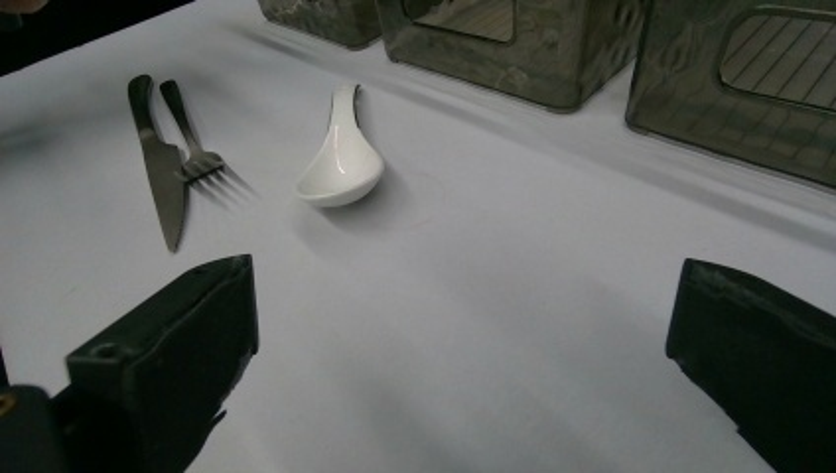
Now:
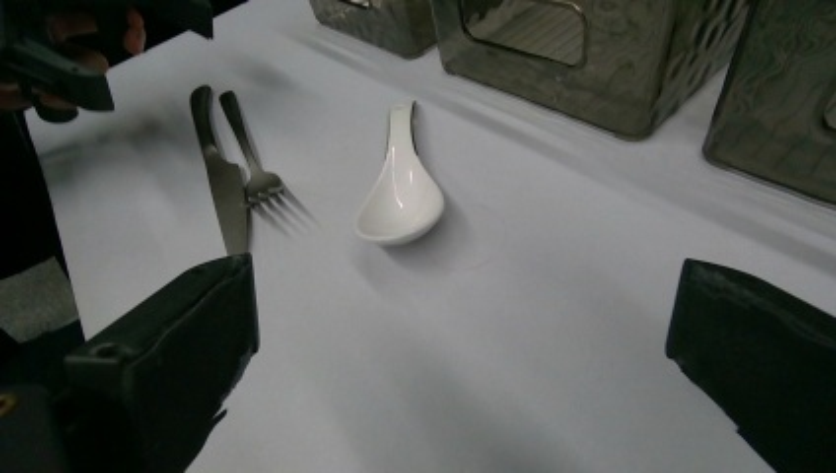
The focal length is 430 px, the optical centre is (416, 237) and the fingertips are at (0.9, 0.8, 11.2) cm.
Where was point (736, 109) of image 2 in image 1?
[653, 81]
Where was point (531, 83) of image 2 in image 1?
[470, 66]
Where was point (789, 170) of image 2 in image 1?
[700, 131]
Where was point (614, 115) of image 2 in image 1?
[546, 91]
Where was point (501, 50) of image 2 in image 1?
[440, 32]
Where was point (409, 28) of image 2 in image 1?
[354, 21]
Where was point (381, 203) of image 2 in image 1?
[322, 170]
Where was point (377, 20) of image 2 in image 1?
[324, 14]
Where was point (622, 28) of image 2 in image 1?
[545, 4]
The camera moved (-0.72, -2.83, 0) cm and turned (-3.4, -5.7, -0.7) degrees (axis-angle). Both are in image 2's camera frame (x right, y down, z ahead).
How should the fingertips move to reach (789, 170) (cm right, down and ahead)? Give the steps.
In image 1: (700, 131)
Lens distortion: small
Without the rotation = (700, 131) rotated by (3.4, 5.7, 0.7) degrees = (773, 98)
Disparity in y = 98 - 170 = -72 px
Pixels from centre = 98 - 237 = -139 px
Depth = (focal length * move down - pixels from centre * move ahead) / disparity = (430 * (-2.83) - (-139) * 0) / (-72) = (-1216.9 - 0) / (-72) = -1216.9 / (-72) = 16.9 cm
Right of the camera: about 14.8 cm
Down from the camera: about -2.7 cm
From the fingertips = (right, down, depth) - fingertips = (14.8, -2.7, 16.9) - (0.9, 0.8, 11.2) = (13.9, -3.5, 5.7) cm
Between the fingers? no
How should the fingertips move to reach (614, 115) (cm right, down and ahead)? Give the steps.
In image 1: (546, 91)
Lens distortion: small
Without the rotation = (546, 91) rotated by (3.4, 5.7, 0.7) degrees = (600, 58)
Disparity in y = 58 - 115 = -57 px
Pixels from centre = 58 - 237 = -179 px
Depth = (focal length * move down - pixels from centre * move ahead) / disparity = (430 * (-2.83) - (-179) * 0) / (-57) = (-1216.9 - 0) / (-57) = -1216.9 / (-57) = 21.3 cm
Right of the camera = (x - centre x) * depth / focal length = (614 - 416) * 21.3 / 430 = 9.8 cm
Down from the camera = (y - centre y) * depth / focal length = (115 - 237) * 21.3 / 430 = -6.0 cm
From the fingertips = (right, down, depth) - fingertips = (9.8, -6.0, 21.3) - (0.9, 0.8, 11.2) = (8.9, -6.8, 10.1) cm
Between the fingers? no
